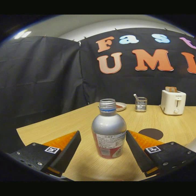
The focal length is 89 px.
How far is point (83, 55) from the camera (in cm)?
115.4
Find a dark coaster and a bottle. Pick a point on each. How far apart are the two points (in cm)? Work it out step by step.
Dark coaster: at (151, 134), depth ≈ 28.3 cm
Bottle: at (109, 130), depth ≈ 15.1 cm
Difference across the image ≈ 19.9 cm
Depth difference = 28.3 - 15.1 = 13.2 cm
Total distance = √(difference across the image² + depth difference²) = √(19.9² + 13.2²) = 23.9 cm
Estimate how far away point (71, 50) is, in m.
1.039
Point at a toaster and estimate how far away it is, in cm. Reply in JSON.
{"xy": [173, 102], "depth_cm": 38.7}
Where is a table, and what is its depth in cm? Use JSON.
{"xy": [60, 122], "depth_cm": 47.0}
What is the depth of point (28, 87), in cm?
71.7
